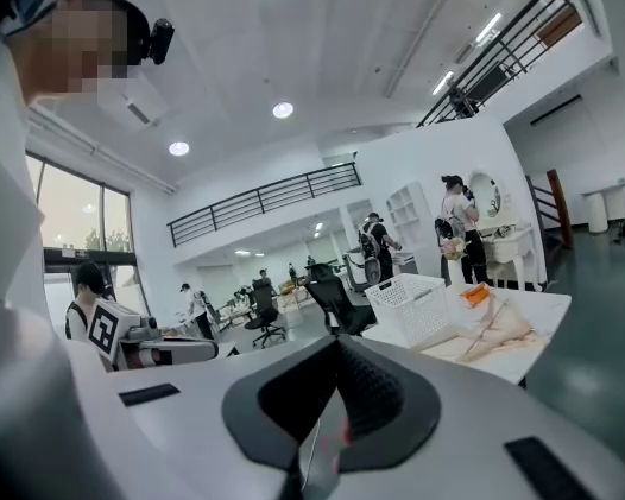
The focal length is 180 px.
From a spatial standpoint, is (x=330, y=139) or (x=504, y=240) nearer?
(x=504, y=240)

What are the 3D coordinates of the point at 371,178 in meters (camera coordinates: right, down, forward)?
(1.499, -1.873, 4.315)

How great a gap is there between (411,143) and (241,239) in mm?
4622

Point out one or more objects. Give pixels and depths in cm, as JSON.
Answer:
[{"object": "basket", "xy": [416, 304], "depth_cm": 56.9}]

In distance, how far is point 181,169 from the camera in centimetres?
482.7

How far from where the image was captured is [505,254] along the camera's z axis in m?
1.169

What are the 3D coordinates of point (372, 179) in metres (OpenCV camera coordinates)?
(1.513, -1.820, 4.263)

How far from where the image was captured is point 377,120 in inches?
198.15

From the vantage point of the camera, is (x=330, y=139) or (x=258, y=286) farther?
(x=330, y=139)

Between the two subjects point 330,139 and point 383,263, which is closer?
point 383,263

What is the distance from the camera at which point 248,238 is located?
5.035 meters

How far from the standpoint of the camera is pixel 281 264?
685.9 centimetres

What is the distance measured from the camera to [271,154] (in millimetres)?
5059

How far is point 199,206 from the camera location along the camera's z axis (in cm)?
489.3

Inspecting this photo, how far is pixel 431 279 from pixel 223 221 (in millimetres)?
5299

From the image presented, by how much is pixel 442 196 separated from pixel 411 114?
5.432m

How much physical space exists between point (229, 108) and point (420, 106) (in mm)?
6949

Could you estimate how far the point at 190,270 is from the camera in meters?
5.428
